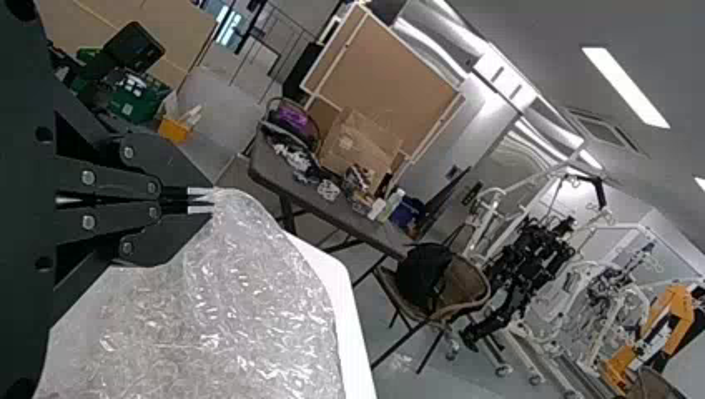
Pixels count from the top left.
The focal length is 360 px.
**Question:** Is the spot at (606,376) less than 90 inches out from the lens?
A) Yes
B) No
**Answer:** B

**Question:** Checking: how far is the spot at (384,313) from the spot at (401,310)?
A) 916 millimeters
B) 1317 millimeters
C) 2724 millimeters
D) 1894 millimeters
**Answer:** A

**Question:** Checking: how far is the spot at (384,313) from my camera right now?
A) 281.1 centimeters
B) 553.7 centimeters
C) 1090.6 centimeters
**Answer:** A

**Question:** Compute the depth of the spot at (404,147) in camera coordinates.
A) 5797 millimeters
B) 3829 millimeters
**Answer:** B

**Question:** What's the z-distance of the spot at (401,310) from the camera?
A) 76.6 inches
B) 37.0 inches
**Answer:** A

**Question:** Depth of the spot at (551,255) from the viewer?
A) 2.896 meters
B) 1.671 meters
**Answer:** A

